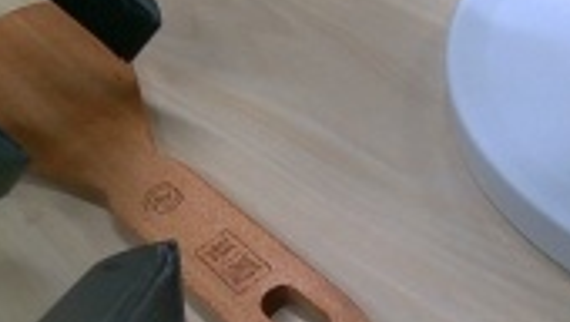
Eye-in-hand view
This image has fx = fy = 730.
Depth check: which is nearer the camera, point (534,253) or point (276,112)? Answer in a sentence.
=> Of point (534,253) and point (276,112), the camera is closer to point (534,253).
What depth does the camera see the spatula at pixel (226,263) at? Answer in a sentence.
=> Measured from the camera, the spatula at pixel (226,263) is 18.3 centimetres away.
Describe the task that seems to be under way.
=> The gripper seems to be picking up or putting down a wooden utensil on the table.
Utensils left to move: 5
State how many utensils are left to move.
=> There are 5 utensils left to move.
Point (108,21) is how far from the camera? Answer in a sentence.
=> The distance between the lens and point (108,21) is 23.6 centimetres.
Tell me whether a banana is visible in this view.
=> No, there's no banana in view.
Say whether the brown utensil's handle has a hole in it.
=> Yes, there is an elongated hole near the end of the handle.
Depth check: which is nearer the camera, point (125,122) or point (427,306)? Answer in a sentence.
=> Checking point (125,122) against point (427,306), the one with less depth is point (427,306).
